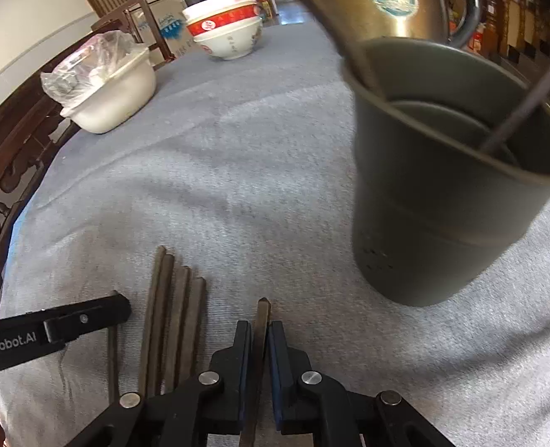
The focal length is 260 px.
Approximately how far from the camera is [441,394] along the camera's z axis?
80mm

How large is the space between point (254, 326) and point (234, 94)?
251mm

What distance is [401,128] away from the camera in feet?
0.153

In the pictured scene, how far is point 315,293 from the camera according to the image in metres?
0.126

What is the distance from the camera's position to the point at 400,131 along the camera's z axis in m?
0.048

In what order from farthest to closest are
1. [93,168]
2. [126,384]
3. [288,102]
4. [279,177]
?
[93,168] > [288,102] > [279,177] > [126,384]

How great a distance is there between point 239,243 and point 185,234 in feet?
0.139

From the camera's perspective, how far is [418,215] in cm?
6.1

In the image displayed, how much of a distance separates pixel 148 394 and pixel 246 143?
0.636ft

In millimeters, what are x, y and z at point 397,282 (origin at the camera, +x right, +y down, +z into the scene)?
(52, 23, 96)

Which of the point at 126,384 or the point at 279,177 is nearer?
the point at 126,384

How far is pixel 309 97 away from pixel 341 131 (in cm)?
6.6

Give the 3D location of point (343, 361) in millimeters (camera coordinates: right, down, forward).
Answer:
(33, 63, 105)

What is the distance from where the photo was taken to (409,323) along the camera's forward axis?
0.107 m

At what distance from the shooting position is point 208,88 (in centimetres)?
30.0

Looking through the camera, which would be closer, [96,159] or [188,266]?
[188,266]

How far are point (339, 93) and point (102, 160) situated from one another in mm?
295

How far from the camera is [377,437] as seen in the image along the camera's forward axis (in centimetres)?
5.0

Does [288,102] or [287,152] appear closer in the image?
[287,152]

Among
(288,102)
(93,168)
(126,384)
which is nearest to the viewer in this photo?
(126,384)

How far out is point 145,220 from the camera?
0.612ft

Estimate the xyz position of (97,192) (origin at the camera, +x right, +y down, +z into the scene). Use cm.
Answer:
(-19.7, -4.2, 23.8)

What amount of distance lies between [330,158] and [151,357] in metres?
0.172
